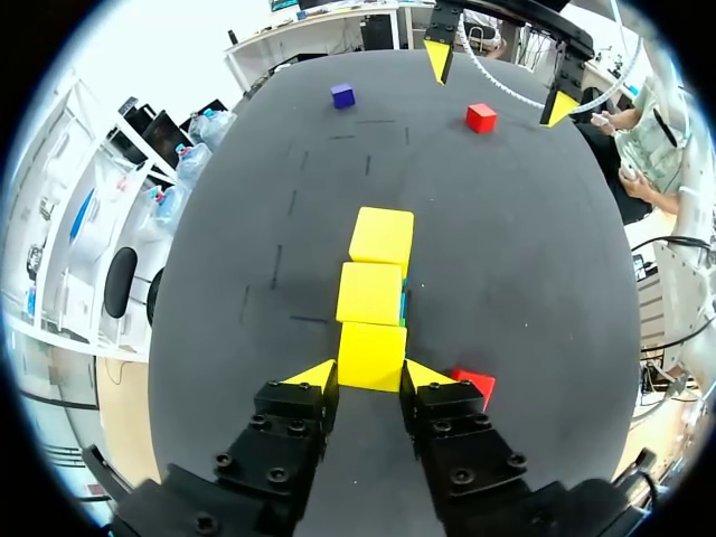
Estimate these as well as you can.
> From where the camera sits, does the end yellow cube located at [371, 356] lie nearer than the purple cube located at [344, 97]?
yes
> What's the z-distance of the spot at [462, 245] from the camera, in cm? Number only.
20.8
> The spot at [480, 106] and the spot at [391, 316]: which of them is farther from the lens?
spot at [480, 106]
